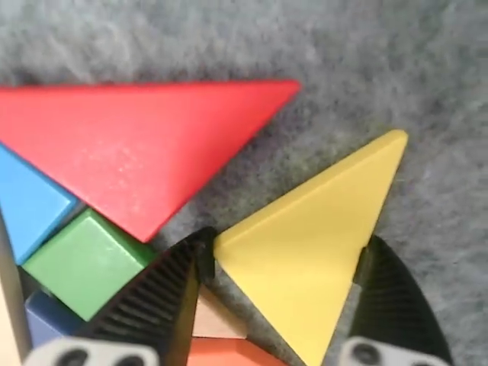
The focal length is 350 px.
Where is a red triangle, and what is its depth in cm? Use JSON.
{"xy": [133, 149], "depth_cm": 9.7}
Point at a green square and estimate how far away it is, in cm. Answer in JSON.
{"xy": [92, 258], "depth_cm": 11.4}
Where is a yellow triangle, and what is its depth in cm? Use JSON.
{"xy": [290, 255], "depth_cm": 10.9}
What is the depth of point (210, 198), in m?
0.114
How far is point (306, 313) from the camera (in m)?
0.119
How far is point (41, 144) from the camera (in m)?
0.098
